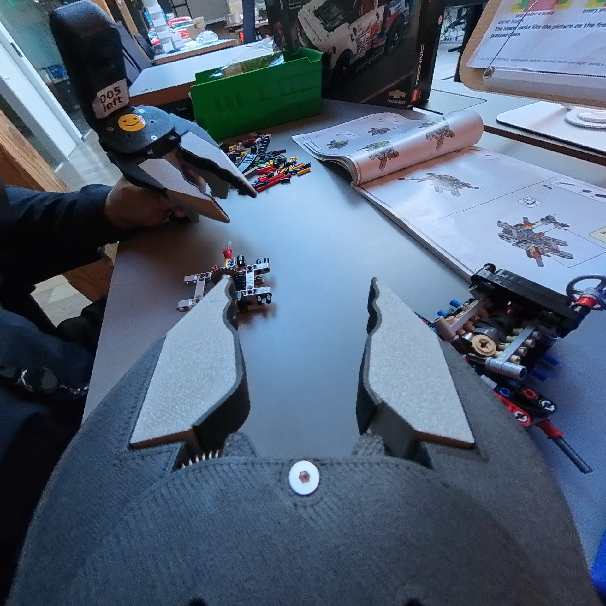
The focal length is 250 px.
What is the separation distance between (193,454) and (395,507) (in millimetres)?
47

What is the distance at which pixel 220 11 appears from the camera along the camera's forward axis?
4.933 meters

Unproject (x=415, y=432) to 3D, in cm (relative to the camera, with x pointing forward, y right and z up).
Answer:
(6.2, 2.7, -3.1)

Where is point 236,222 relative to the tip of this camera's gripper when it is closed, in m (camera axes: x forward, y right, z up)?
(0.192, -0.089, 0.095)

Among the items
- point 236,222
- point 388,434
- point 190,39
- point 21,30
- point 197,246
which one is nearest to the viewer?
point 388,434

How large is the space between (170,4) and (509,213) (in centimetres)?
756.8

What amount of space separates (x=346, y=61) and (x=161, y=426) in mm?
789

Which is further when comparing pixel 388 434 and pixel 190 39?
pixel 190 39

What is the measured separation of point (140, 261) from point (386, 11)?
0.616 meters

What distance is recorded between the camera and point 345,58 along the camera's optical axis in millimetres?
576

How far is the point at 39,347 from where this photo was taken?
0.840ft

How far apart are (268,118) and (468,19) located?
2.431 metres

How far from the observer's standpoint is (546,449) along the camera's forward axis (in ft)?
0.453

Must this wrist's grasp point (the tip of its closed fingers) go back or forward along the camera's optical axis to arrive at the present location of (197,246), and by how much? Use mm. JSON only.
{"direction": "forward", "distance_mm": 169}

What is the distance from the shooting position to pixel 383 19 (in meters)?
0.475

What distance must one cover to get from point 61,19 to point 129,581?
32.2 centimetres

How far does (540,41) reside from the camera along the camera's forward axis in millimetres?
305

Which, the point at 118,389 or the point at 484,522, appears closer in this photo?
the point at 484,522

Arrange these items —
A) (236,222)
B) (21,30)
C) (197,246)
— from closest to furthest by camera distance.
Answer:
(197,246)
(236,222)
(21,30)

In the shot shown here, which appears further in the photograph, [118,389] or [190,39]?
[190,39]

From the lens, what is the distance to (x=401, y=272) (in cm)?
23.7

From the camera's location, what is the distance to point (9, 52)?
3.209m

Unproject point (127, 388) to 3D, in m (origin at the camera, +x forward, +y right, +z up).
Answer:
(0.071, -0.049, -0.024)

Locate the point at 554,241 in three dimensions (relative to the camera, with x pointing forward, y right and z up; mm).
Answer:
(227, 224, 55)

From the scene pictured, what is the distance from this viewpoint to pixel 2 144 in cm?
69.2

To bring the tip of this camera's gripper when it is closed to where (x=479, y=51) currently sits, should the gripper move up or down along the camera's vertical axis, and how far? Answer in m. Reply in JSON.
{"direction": "up", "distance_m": 0.341}

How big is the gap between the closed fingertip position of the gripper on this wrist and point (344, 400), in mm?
87
